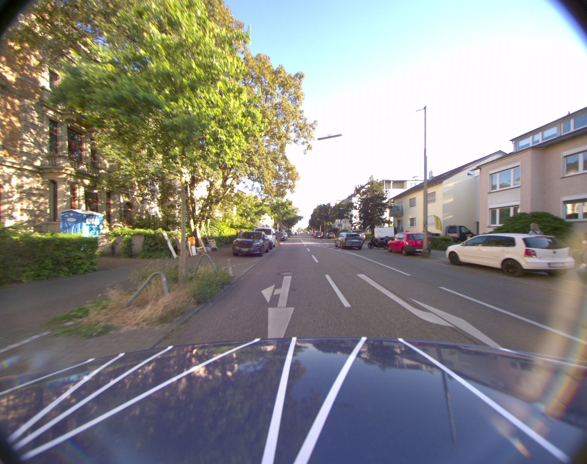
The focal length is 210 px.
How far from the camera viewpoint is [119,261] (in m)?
10.6

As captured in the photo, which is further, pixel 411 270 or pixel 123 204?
pixel 123 204

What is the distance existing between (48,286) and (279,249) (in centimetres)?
1446

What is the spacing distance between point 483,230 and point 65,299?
27.3m

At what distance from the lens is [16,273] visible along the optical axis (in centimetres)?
531

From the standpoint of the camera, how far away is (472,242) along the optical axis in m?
8.78

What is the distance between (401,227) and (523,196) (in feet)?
68.9

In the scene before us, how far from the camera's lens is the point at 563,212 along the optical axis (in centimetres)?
1442

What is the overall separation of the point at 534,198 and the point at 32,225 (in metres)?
32.5

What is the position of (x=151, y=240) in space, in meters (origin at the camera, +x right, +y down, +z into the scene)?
(-7.74, 0.33, 11.15)

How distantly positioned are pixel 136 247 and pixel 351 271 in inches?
437

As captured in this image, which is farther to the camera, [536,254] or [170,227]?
[170,227]

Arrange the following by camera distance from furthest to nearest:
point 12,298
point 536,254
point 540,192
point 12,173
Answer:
1. point 540,192
2. point 12,173
3. point 536,254
4. point 12,298

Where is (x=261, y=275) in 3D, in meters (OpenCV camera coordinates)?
(-1.28, 1.59, 7.94)

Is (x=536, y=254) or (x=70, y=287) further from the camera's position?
(x=536, y=254)

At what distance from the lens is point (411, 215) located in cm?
3342

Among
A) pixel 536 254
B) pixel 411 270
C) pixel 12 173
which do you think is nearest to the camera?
pixel 536 254

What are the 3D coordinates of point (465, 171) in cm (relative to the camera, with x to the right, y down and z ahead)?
(2153, -786, 2593)

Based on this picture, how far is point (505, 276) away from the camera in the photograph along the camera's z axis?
743 centimetres

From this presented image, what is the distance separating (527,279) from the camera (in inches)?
281

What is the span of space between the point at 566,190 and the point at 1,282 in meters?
27.7

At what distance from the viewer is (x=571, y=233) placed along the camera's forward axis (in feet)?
43.4

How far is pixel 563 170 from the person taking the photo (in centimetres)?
1439
